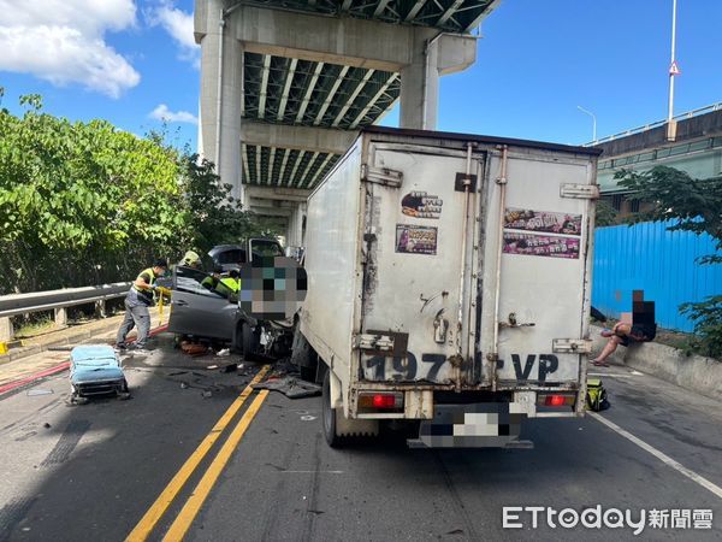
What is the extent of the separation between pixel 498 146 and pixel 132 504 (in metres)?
3.82

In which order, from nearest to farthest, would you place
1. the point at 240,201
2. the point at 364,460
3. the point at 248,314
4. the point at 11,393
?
1. the point at 364,460
2. the point at 11,393
3. the point at 248,314
4. the point at 240,201

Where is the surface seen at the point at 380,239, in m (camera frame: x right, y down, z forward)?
(0.15, -0.24, 4.29)

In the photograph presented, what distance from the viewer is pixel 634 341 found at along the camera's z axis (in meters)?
10.9

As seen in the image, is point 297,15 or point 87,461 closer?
point 87,461

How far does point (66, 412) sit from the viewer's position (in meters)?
6.44

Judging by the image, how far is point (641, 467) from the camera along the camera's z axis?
17.1 ft

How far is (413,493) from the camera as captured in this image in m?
4.45

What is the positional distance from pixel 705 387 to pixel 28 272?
1364cm

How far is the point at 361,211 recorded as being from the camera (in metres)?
4.25

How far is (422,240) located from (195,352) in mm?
7029

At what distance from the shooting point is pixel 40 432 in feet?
18.7

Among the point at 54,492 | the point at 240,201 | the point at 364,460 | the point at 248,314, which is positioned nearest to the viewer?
the point at 54,492

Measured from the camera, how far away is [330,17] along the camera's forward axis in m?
26.8

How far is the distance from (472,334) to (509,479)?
1386mm

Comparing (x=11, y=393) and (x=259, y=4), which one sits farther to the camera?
(x=259, y=4)

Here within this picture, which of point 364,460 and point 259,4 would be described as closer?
point 364,460

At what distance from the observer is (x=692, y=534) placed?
12.9 feet

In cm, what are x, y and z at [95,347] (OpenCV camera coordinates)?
(-338, 97, 725)

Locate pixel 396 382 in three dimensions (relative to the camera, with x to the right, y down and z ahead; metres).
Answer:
(0.27, 0.84, 4.27)

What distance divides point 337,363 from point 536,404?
1.63m

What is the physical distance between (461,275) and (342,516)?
1946 millimetres

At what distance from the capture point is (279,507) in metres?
4.09
